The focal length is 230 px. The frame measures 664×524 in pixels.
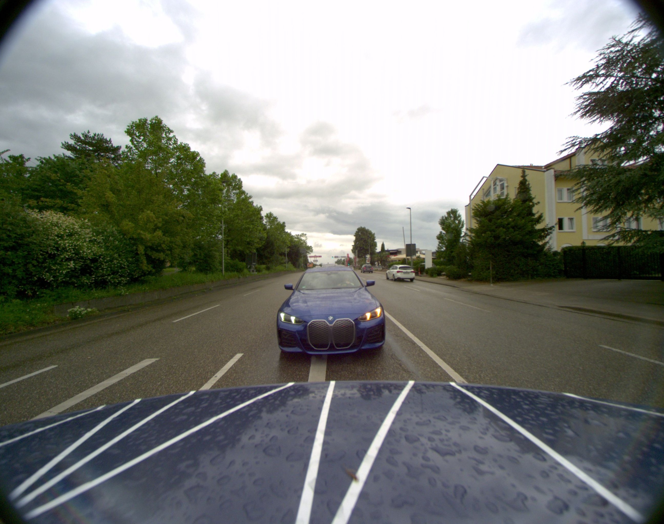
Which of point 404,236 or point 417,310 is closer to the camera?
point 417,310

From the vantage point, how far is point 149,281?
1394 centimetres

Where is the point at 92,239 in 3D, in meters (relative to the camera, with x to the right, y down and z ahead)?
(-8.86, -0.91, 8.58)

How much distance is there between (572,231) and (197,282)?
117 ft

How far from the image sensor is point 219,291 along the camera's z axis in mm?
17192

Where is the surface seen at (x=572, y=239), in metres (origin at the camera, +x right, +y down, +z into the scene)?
(25.33, -2.72, 24.74)

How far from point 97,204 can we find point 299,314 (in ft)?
41.8

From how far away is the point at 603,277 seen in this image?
13457mm

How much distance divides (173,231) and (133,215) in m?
2.71

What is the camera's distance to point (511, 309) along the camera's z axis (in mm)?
8310

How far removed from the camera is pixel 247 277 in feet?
80.3

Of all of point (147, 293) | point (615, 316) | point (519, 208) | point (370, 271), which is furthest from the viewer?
point (370, 271)

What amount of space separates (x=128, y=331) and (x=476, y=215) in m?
18.8

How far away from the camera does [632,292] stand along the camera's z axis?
9.81 metres

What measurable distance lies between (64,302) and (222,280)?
11221 mm

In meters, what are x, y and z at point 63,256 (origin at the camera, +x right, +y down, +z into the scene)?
(-9.16, -0.27, 7.91)

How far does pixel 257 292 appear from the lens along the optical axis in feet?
50.3

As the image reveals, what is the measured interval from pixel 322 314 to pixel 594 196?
12225 mm

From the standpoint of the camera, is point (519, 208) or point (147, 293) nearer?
point (147, 293)

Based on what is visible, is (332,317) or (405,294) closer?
(332,317)

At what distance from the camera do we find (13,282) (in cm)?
689

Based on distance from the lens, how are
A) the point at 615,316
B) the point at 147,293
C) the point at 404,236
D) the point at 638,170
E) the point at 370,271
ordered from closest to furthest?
the point at 615,316 < the point at 638,170 < the point at 147,293 < the point at 404,236 < the point at 370,271

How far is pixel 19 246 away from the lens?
6913 millimetres
